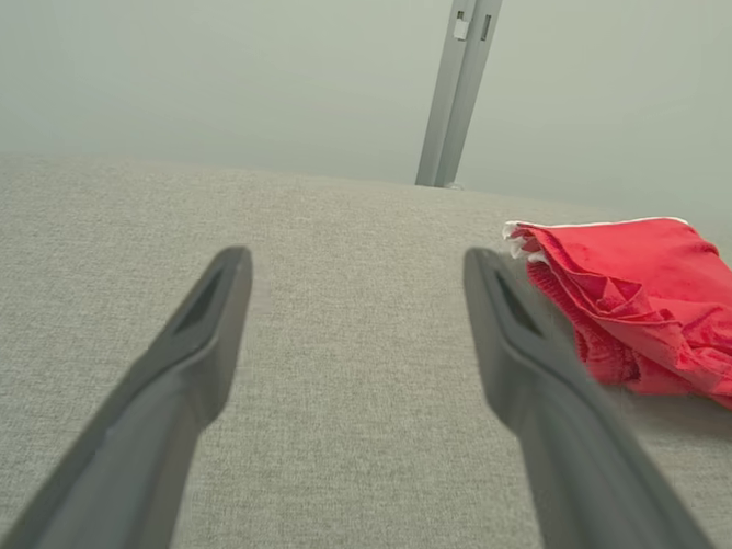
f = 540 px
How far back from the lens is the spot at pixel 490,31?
I'd estimate 74.5 cm.
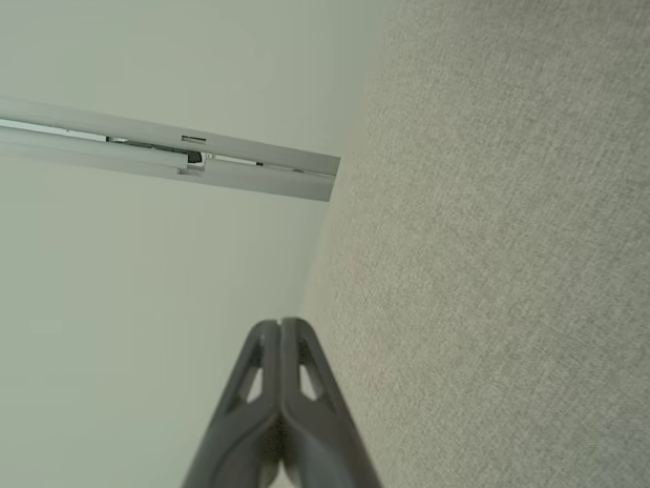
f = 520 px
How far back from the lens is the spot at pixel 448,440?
I'd estimate 23.8 cm.
